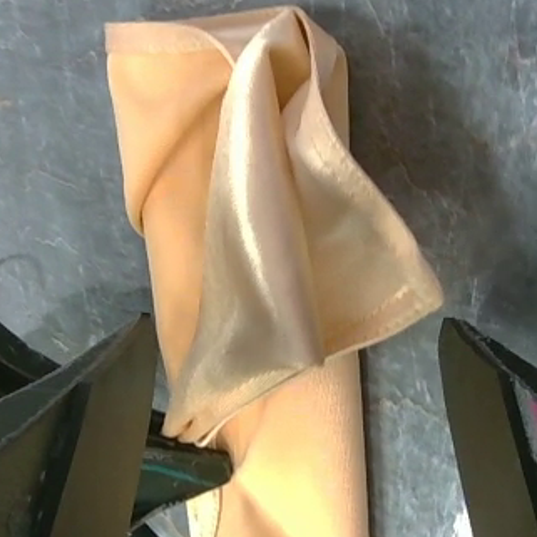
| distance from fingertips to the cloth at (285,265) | 18mm |
